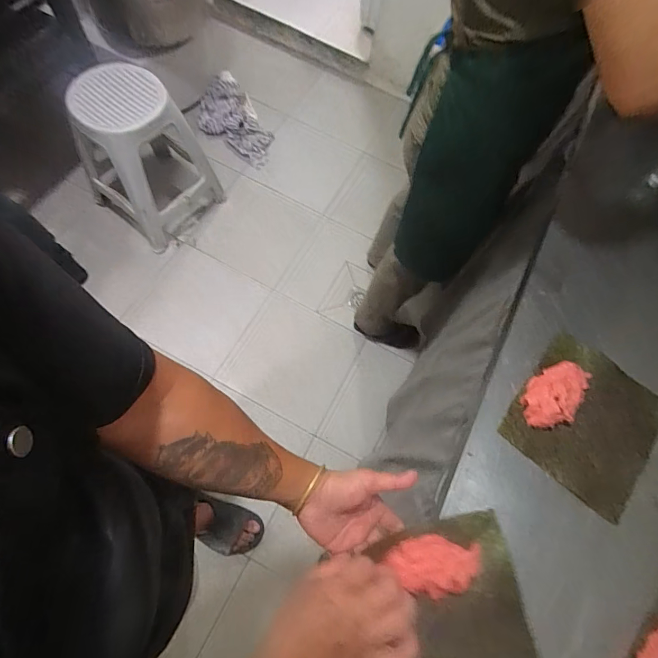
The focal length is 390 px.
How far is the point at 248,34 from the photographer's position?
1800 millimetres

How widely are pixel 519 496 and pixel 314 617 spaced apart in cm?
30.1

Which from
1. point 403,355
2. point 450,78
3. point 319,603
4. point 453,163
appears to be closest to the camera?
point 319,603

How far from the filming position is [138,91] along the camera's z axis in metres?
1.153

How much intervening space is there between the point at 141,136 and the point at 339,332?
874 mm

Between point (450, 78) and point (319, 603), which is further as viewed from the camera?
point (450, 78)

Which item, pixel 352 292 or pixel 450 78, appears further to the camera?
pixel 352 292

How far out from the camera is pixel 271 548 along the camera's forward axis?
1.156 meters

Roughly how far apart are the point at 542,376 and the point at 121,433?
0.522 m

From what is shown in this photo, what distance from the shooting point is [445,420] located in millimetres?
714

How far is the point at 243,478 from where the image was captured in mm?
409

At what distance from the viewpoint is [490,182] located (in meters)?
0.749

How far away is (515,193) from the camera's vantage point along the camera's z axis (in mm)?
993

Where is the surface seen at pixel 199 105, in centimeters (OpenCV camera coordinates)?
(-56.9, -98.2, 173.3)

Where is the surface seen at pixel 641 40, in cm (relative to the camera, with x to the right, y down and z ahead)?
(34.0, -31.3, 42.8)

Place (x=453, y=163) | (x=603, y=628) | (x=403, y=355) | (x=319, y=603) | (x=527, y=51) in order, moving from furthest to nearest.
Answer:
(x=403, y=355), (x=453, y=163), (x=527, y=51), (x=603, y=628), (x=319, y=603)

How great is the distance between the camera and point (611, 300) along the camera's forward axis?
2.347 ft

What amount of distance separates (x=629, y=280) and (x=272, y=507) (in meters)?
1.057

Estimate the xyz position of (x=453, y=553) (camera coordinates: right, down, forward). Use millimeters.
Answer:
(142, 256, 451)

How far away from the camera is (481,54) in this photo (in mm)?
585

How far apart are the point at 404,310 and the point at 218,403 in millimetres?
1063

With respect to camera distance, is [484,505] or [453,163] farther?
[453,163]

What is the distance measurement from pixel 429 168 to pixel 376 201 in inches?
35.74
